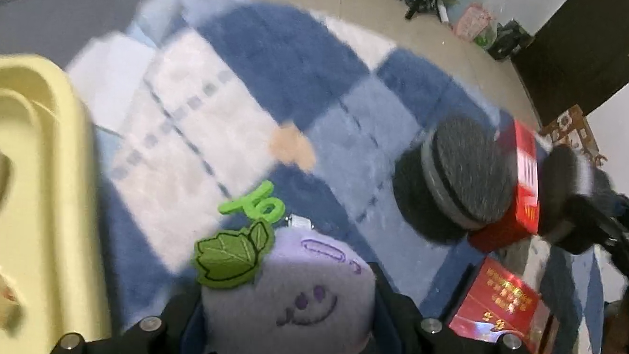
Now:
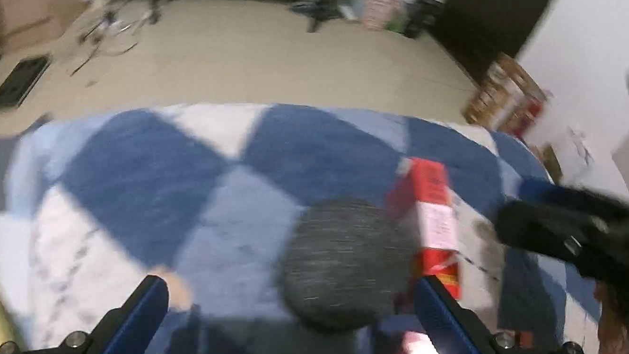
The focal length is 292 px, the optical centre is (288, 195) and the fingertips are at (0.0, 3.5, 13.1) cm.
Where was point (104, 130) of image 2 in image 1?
[252, 6]
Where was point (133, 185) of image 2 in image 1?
[276, 54]
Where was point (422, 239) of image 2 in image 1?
[518, 177]
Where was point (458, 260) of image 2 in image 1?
[537, 205]
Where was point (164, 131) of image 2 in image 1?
[311, 25]
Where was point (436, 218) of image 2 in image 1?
[528, 166]
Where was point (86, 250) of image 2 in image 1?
[214, 89]
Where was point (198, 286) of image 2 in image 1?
[325, 154]
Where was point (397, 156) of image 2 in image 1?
[491, 128]
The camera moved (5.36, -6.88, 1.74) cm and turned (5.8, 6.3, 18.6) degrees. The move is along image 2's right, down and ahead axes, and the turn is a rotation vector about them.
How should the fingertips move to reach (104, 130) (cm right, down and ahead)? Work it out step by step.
Match in image 1: (252, 6)
Lens distortion: too large to triangulate
Depth by eye ~ 21.4 cm
Right of the camera ~ -16.1 cm
Down from the camera ~ -5.7 cm
From the fingertips = (right, down, depth) - fingertips = (-16.1, -5.7, 21.4) - (0.0, 3.5, 13.1) = (-16.1, -9.2, 8.3) cm
Would closing now pinch that exact spot? no
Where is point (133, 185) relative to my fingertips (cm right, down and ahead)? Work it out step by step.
Match in image 1: (276, 54)
Lens distortion: too large to triangulate
Depth by eye ~ 19.5 cm
Right of the camera ~ -11.6 cm
Down from the camera ~ -0.7 cm
From the fingertips = (right, down, depth) - fingertips = (-11.6, -0.7, 19.5) - (0.0, 3.5, 13.1) = (-11.6, -4.2, 6.4) cm
Would closing now pinch that exact spot? no
